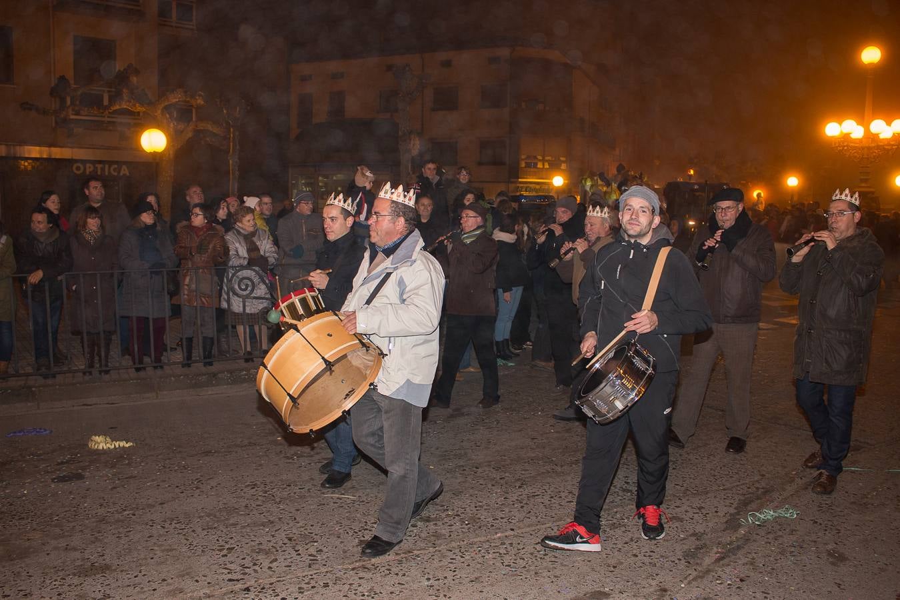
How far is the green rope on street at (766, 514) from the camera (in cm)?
485.5
